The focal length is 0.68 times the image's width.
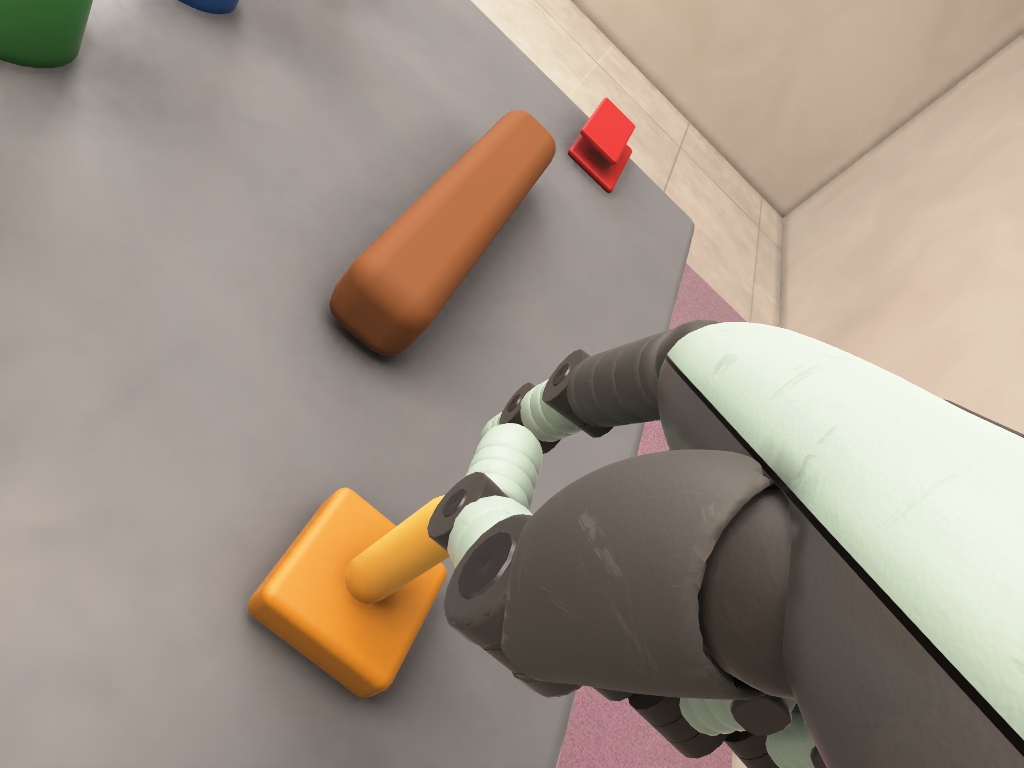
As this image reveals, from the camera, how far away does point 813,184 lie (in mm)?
3304

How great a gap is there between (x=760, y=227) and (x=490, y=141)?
119.75 inches

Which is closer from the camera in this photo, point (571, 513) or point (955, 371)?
point (571, 513)

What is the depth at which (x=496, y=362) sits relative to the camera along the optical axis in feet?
1.165

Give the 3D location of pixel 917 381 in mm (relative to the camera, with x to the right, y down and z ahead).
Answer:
(1055, -7, 1846)

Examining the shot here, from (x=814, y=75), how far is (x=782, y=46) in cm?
18.7

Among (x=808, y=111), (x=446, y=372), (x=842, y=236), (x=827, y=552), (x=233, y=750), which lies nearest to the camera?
(x=827, y=552)

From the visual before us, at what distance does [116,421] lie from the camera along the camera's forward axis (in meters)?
0.225

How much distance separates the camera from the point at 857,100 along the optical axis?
3048 millimetres

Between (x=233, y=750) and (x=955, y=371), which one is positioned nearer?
(x=233, y=750)

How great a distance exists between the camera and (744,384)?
9.3 centimetres

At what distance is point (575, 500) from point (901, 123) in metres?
3.578

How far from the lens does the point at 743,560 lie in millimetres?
73

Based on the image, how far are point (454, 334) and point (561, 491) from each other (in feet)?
0.831

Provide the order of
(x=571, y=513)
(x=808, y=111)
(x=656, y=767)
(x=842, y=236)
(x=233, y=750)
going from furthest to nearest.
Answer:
(x=808, y=111)
(x=842, y=236)
(x=656, y=767)
(x=233, y=750)
(x=571, y=513)

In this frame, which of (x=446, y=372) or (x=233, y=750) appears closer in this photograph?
(x=233, y=750)

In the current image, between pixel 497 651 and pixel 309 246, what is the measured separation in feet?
0.817

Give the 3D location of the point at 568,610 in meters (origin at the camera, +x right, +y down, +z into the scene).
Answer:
(0.007, 0.028, 0.087)

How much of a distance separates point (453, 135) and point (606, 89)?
265.5 cm

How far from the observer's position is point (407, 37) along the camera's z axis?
47.1 cm

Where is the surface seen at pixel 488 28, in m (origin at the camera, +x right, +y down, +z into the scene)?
(-0.019, -0.280, 0.559)

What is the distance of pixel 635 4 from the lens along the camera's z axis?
3.089 m

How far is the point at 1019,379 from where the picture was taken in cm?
157.9
